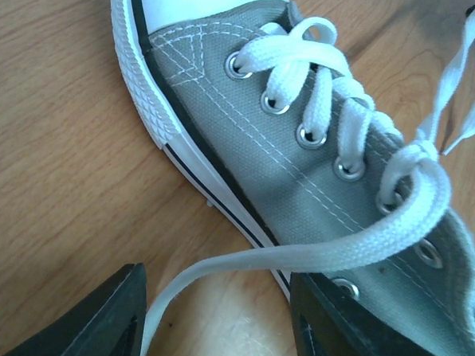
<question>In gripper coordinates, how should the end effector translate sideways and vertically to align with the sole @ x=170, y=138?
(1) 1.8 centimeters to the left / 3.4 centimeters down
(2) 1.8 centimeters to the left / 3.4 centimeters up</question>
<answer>(2) 1.8 centimeters to the left / 3.4 centimeters up</answer>
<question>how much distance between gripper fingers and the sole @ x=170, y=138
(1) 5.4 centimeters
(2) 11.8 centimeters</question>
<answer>(1) 5.4 centimeters</answer>
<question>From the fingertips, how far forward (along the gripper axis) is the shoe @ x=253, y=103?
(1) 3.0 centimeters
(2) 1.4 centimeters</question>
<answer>(1) 3.0 centimeters</answer>
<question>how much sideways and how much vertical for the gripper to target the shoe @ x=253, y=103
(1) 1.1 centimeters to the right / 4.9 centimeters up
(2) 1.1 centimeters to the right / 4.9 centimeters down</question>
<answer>(1) 1.1 centimeters to the right / 4.9 centimeters up</answer>
